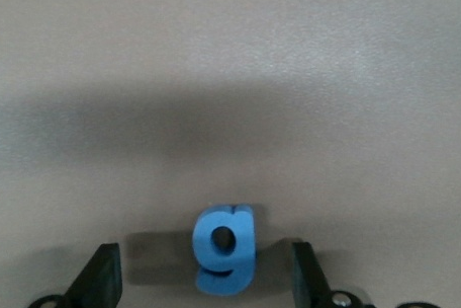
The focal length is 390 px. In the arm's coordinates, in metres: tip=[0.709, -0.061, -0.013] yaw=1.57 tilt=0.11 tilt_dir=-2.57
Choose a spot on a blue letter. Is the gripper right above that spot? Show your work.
Blue letter: at (225, 274)
Spot straight below the gripper: (205, 256)
Gap right in the picture ≈ 0.009 m
Gap up in the picture ≈ -0.002 m
Picture right, in the arm's axes = (cos(yaw), sin(yaw)) = (cos(1.57), sin(1.57)) = (0.001, 1.000)
Picture up, in the arm's axes = (-sin(yaw), cos(yaw)) = (-1.000, 0.001)
Move = gap right · picture right + gap up · picture up = 0.009 · (0.001, 1.000) + (-0.002) · (-1.000, 0.001) = (0.002, 0.009) m
New position = tip + move = (0.709, -0.061) + (0.002, 0.009) = (0.711, -0.052) m
Distance to move = √(0.002² + 0.009²) = 0.009 m
Lined up (within 0.02 m)? 0.009 < 0.02, so yes
